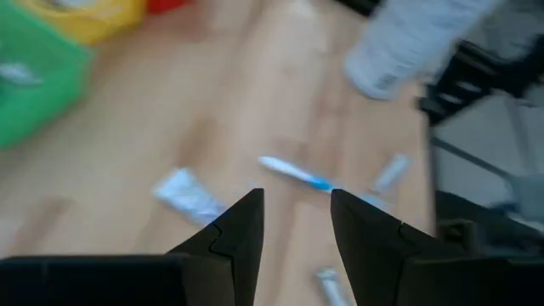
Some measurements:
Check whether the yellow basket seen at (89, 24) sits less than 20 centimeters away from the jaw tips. no
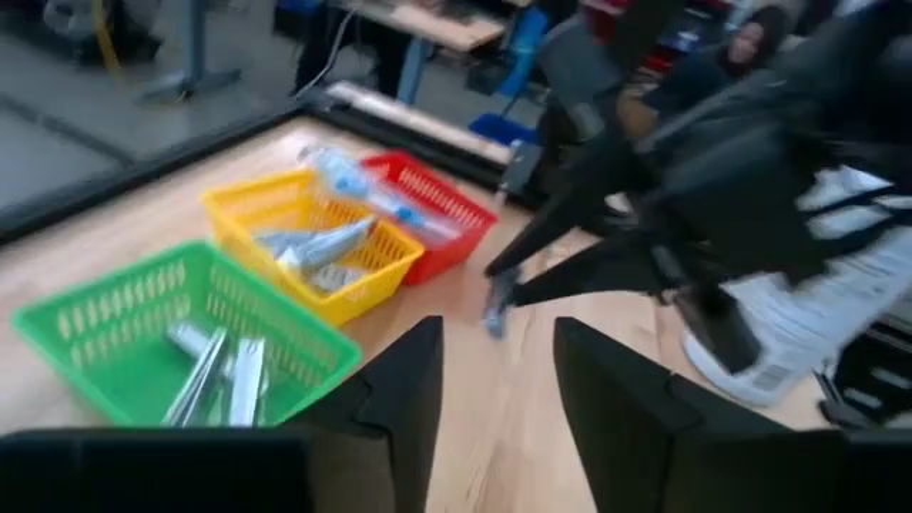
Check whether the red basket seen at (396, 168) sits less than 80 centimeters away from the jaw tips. yes
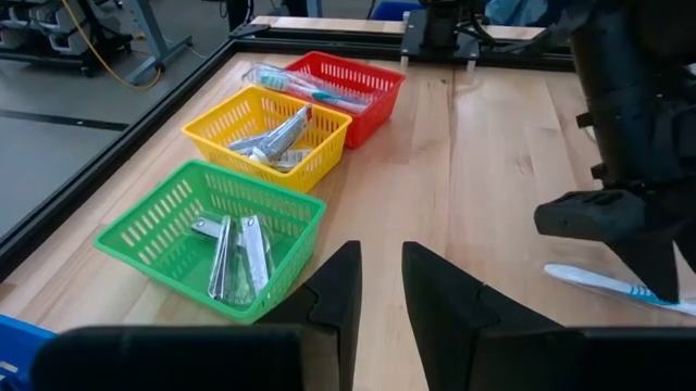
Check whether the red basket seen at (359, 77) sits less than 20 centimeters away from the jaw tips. no
